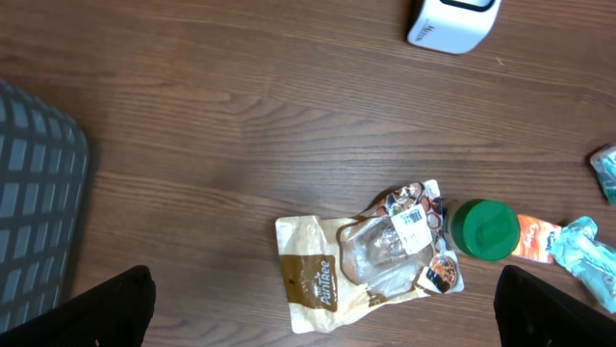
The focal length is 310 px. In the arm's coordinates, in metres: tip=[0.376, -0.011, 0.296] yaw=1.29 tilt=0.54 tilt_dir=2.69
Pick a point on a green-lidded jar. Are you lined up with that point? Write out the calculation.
Green-lidded jar: pixel (482, 226)
Spot straight below the gripper: (283, 222)
Offset right in the image ≈ 0.210 m
Offset up in the image ≈ -0.001 m
Image right, in the arm's axes = (cos(yaw), sin(yaw)) = (cos(1.29), sin(1.29)) = (0.277, 0.961)
Image up, in the arm's axes = (-sin(yaw), cos(yaw)) = (-0.961, 0.277)
Move = offset right × image right + offset up × image up = 0.210 × (0.277, 0.961) + (-0.001) × (-0.961, 0.277) = (0.059, 0.202) m
Goal = tip + move = (0.376, -0.011) + (0.059, 0.202) = (0.435, 0.191) m
Distance to move = √(0.059² + 0.202²) = 0.210 m
Lined up (within 0.02 m)? 0.210 ≥ 0.02, so no
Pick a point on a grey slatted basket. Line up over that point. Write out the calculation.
Grey slatted basket: pixel (43, 143)
Spot straight below the gripper: (283, 222)
Offset right in the image ≈ -0.211 m
Offset up in the image ≈ 0.071 m
Image right, in the arm's axes = (cos(yaw), sin(yaw)) = (cos(1.29), sin(1.29)) = (0.277, 0.961)
Image up, in the arm's axes = (-sin(yaw), cos(yaw)) = (-0.961, 0.277)
Move = offset right × image right + offset up × image up = -0.211 × (0.277, 0.961) + 0.071 × (-0.961, 0.277) = (-0.127, -0.183) m
Goal = tip + move = (0.376, -0.011) + (-0.127, -0.183) = (0.249, -0.194) m
Distance to move = √((-0.127)² + (-0.183)²) = 0.223 m
Lined up to begin with (within 0.02 m)? 0.223 ≥ 0.02, so no
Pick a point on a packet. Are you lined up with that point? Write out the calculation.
Packet: pixel (362, 263)
Spot straight below the gripper: (283, 222)
Offset right in the image ≈ 0.098 m
Offset up in the image ≈ -0.050 m
Image right, in the arm's axes = (cos(yaw), sin(yaw)) = (cos(1.29), sin(1.29)) = (0.277, 0.961)
Image up, in the arm's axes = (-sin(yaw), cos(yaw)) = (-0.961, 0.277)
Move = offset right × image right + offset up × image up = 0.098 × (0.277, 0.961) + (-0.050) × (-0.961, 0.277) = (0.075, 0.080) m
Goal = tip + move = (0.376, -0.011) + (0.075, 0.080) = (0.451, 0.069) m
Distance to move = √(0.075² + 0.080²) = 0.110 m
Lined up (within 0.02 m)? 0.110 ≥ 0.02, so no
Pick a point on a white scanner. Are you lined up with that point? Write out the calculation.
White scanner: pixel (454, 22)
Spot straight below the gripper: (283, 222)
Offset right in the image ≈ 0.199 m
Offset up in the image ≈ 0.240 m
Image right, in the arm's axes = (cos(yaw), sin(yaw)) = (cos(1.29), sin(1.29)) = (0.277, 0.961)
Image up, in the arm's axes = (-sin(yaw), cos(yaw)) = (-0.961, 0.277)
Move = offset right × image right + offset up × image up = 0.199 × (0.277, 0.961) + 0.240 × (-0.961, 0.277) = (-0.176, 0.258) m
Goal = tip + move = (0.376, -0.011) + (-0.176, 0.258) = (0.200, 0.247) m
Distance to move = √((-0.176)² + 0.258²) = 0.312 m
Lined up (within 0.02 m)? 0.312 ≥ 0.02, so no
